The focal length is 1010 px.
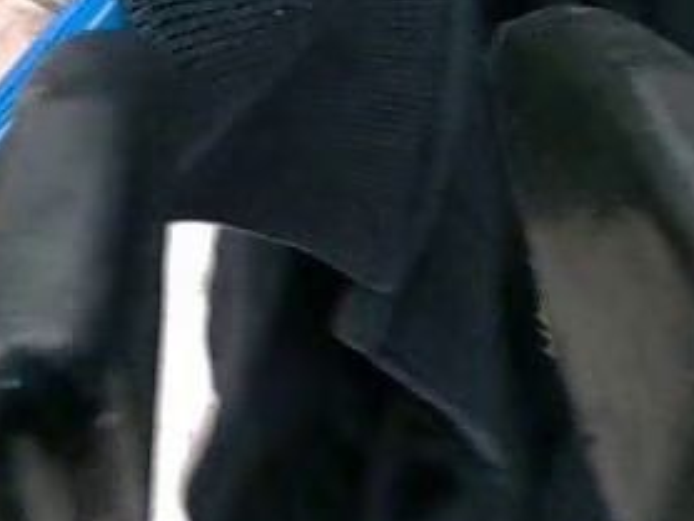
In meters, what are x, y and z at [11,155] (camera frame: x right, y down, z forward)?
(-0.026, -0.008, 0.074)

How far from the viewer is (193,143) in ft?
0.35

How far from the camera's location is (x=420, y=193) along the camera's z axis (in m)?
0.13

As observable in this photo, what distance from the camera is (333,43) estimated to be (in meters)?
0.11

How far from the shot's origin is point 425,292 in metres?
0.15

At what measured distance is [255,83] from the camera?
10.8cm

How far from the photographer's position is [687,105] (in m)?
0.07

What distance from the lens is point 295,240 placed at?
122 mm

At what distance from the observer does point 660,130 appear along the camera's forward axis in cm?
7.0

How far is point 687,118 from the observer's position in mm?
72
